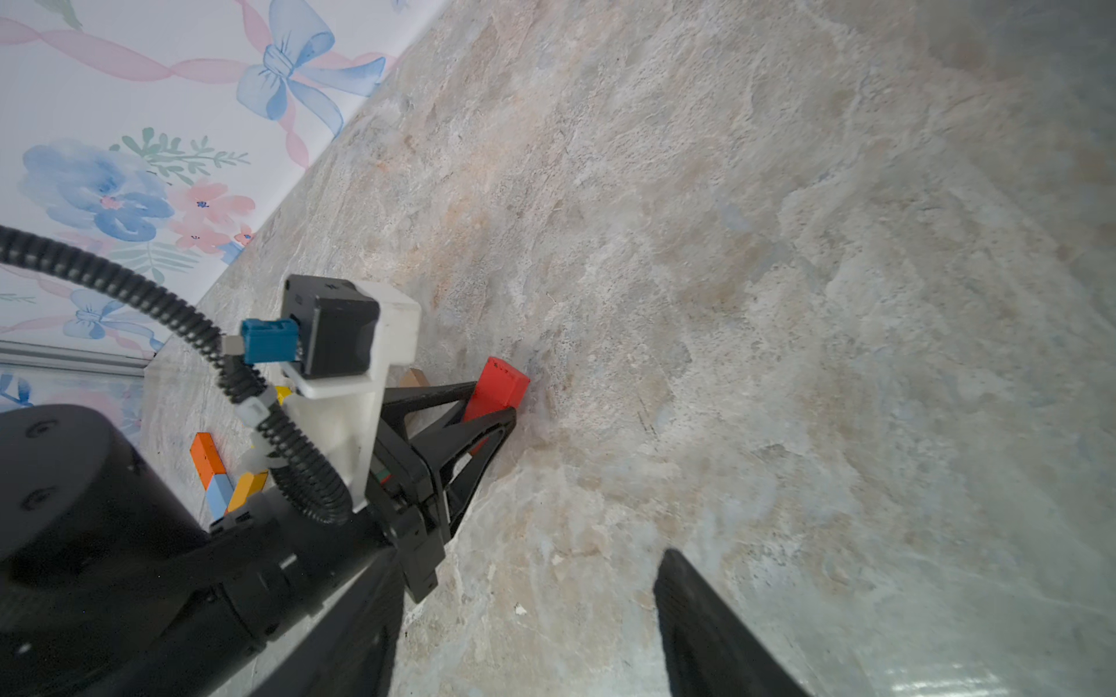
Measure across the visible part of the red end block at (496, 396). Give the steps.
True size ≈ 3.2 cm
Opposite edges: (475, 387), (518, 406)
Apparent size = √((518 - 475)² + (406 - 387)²) = 47 px
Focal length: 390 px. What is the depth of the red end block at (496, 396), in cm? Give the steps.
Depth = focal length · true size / apparent size = 390 · 3.2 / 47 = 26.6 cm
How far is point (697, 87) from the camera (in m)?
0.255
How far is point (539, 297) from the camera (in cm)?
29.4
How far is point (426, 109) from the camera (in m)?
0.406
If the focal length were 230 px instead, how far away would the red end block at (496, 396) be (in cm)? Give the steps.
Depth = focal length · true size / apparent size = 230 · 3.2 / 47 = 15.7 cm
